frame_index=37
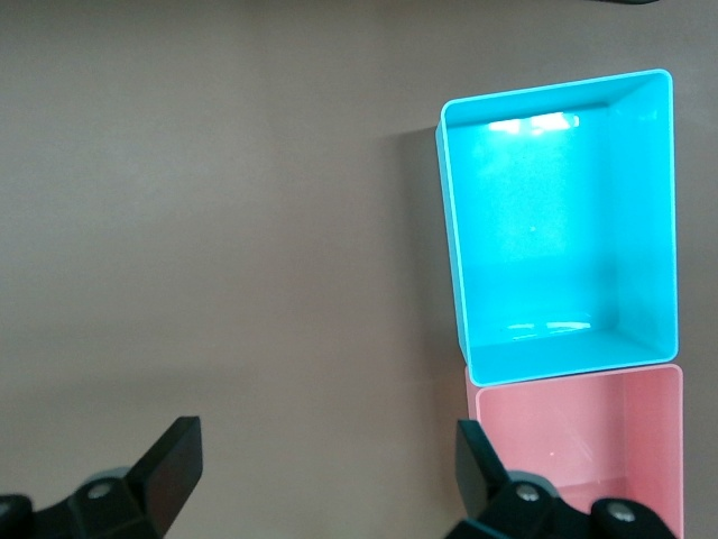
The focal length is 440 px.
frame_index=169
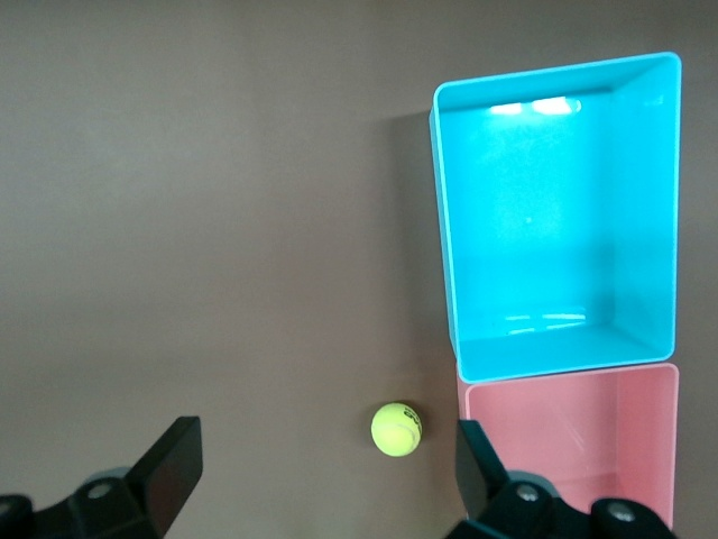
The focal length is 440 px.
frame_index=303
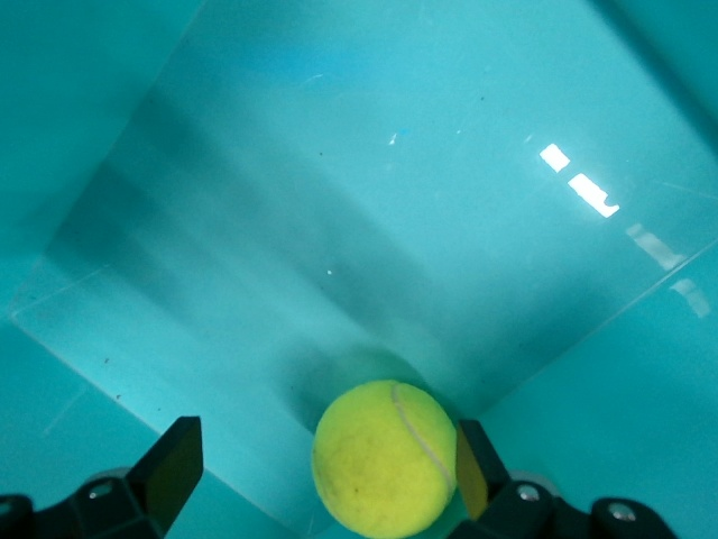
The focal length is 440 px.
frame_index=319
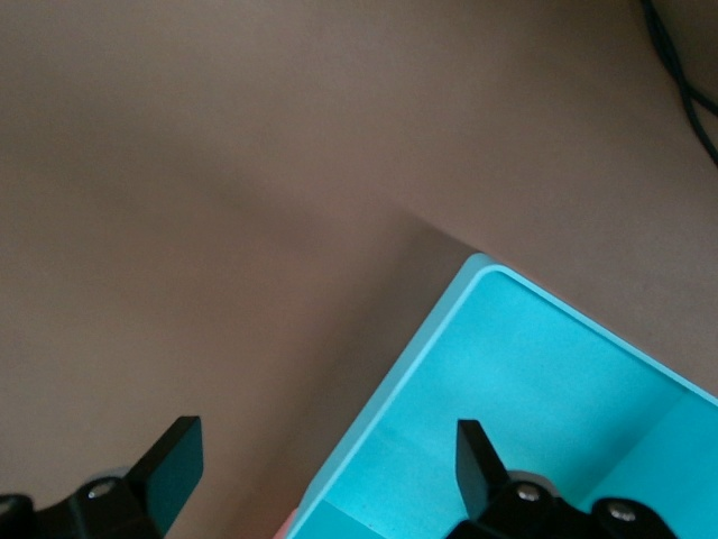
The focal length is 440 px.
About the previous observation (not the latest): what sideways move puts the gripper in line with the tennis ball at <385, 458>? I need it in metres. right: 0.020
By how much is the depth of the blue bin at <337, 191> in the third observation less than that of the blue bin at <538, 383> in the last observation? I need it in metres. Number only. 0.187
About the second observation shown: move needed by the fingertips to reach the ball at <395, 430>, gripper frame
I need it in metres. right: 0.056, down: 0.179, forward: 0.352
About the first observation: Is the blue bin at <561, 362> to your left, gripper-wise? No
